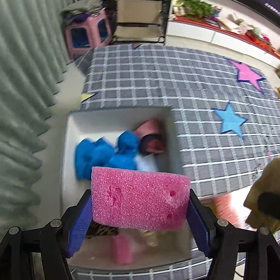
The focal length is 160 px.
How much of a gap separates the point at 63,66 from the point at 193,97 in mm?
1214

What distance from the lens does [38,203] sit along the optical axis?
2.457 feet

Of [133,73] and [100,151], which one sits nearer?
[100,151]

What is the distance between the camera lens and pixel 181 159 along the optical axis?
0.245 meters

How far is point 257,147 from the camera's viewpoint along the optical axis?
372mm

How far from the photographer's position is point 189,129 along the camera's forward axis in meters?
0.382

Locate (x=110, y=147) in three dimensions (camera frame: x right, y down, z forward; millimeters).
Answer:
(-55, 13, 284)

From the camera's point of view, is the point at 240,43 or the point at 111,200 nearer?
the point at 111,200

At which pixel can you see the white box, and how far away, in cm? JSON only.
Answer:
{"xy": [72, 121], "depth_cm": 28.9}

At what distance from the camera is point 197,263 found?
23.6cm

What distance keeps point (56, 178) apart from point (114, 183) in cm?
91.0

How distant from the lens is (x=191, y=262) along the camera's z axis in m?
0.238

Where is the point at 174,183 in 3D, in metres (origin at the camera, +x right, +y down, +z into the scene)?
(0.023, 0.029, 0.099)

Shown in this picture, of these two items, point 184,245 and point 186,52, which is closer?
point 184,245

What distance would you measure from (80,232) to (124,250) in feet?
0.588

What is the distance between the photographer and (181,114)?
1.309 feet

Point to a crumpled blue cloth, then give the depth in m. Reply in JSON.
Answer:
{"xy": [97, 154], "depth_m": 0.265}

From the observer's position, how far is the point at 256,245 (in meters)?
0.049

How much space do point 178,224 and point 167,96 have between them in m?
0.377

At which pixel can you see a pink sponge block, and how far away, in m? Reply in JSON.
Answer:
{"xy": [139, 199], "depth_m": 0.097}
